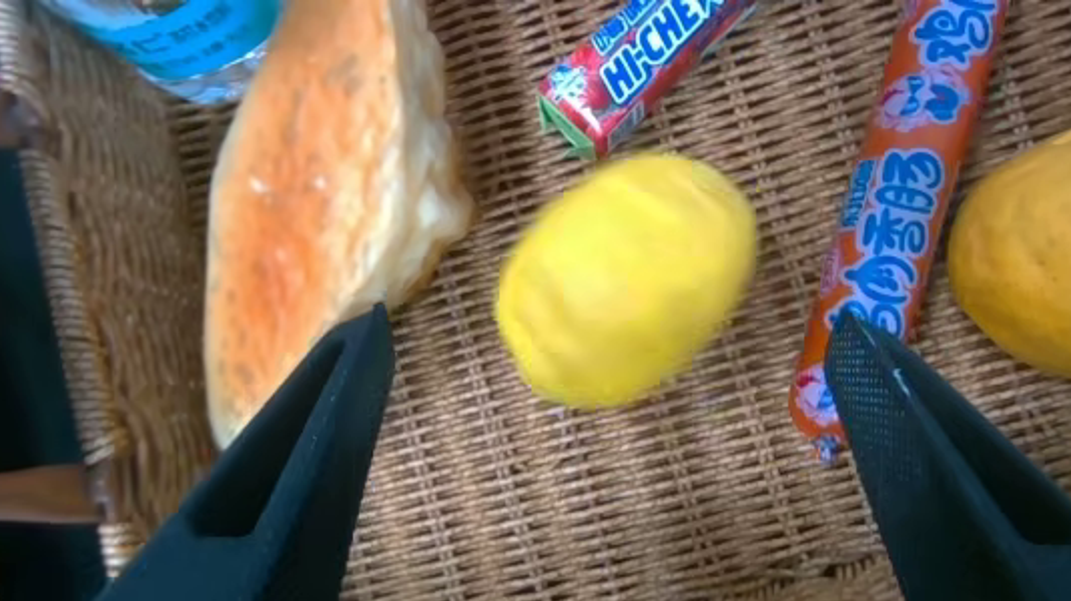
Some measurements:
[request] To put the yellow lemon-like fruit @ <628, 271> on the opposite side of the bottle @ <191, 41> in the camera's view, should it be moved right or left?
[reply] Left.
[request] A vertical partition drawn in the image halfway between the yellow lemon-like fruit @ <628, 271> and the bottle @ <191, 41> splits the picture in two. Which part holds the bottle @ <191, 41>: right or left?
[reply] Left.
